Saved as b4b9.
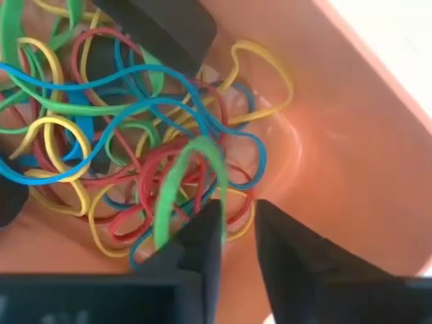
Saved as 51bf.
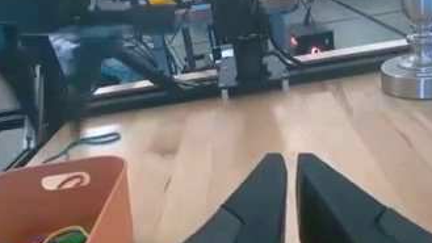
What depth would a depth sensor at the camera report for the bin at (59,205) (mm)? 425mm
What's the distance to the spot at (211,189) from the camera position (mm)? 481mm
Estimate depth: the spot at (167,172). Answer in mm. 539mm
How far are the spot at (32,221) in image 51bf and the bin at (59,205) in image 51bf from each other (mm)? 30mm
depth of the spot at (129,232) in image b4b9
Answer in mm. 148mm
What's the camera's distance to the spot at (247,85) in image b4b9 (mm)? 137mm
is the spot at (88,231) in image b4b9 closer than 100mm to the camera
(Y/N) N
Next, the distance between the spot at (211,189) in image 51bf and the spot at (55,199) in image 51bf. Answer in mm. 161mm
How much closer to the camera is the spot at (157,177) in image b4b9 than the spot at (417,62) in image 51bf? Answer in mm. 496mm
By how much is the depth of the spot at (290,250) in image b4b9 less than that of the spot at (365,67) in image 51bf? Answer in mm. 683mm
